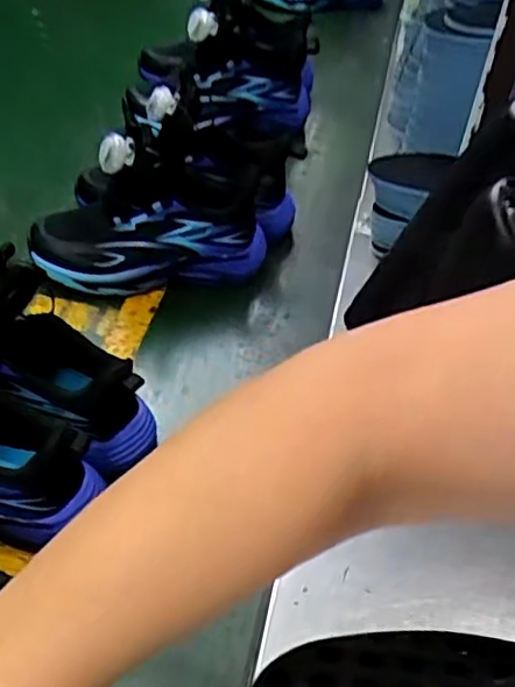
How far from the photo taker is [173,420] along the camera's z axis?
55.8 cm

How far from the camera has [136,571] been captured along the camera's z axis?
0.21m

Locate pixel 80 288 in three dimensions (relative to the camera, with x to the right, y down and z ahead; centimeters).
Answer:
(-15.9, -4.2, 65.0)

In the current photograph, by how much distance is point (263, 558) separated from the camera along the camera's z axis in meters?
0.22

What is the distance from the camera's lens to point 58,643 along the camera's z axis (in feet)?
0.68

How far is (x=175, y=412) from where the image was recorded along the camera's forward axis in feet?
1.85

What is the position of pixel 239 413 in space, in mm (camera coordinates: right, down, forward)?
(-6, 26, 232)

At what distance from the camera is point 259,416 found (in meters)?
0.23

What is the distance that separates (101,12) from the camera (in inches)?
45.08

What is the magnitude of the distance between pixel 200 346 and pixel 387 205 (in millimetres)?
217

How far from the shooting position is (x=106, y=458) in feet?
1.59

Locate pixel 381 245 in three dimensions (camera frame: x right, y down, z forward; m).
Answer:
(0.121, -0.086, 0.695)

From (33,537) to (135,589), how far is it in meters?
0.26

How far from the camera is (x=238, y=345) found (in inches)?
24.60
